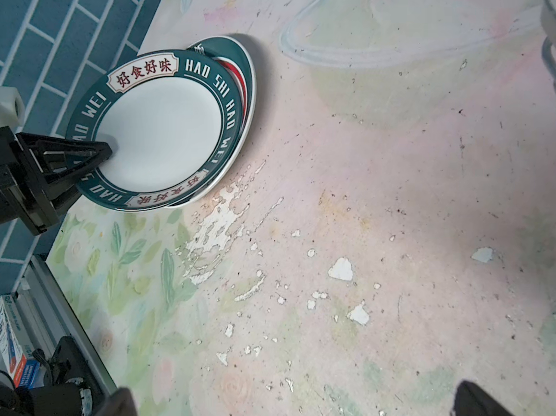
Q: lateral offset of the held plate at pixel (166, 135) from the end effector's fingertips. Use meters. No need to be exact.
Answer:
left 0.14
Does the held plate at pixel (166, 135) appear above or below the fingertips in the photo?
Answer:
above
